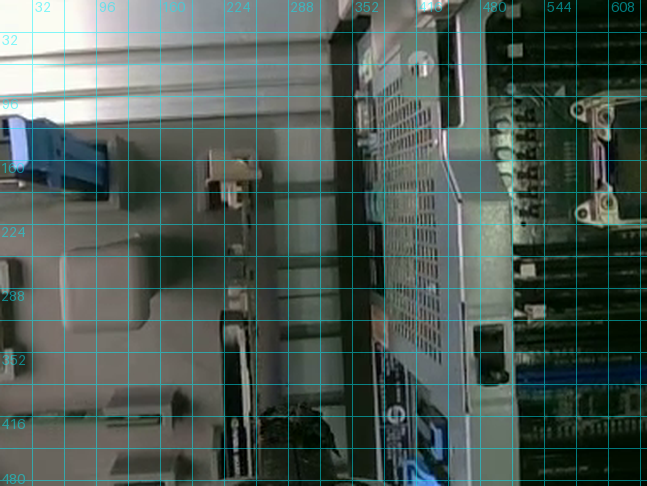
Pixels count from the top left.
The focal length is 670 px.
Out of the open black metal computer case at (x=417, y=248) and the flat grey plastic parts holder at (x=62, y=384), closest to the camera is the open black metal computer case.
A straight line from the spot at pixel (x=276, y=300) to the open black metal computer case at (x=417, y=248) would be 5 inches long.
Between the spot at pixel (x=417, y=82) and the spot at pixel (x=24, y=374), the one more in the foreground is the spot at pixel (x=417, y=82).
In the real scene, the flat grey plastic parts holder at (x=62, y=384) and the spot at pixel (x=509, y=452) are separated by 10 inches, point to point.
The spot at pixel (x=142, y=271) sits 9 inches from the camera.
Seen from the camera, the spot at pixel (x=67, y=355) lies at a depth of 14 inches.
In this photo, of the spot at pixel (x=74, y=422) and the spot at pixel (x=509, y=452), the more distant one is the spot at pixel (x=74, y=422).
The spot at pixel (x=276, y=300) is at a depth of 15 inches.
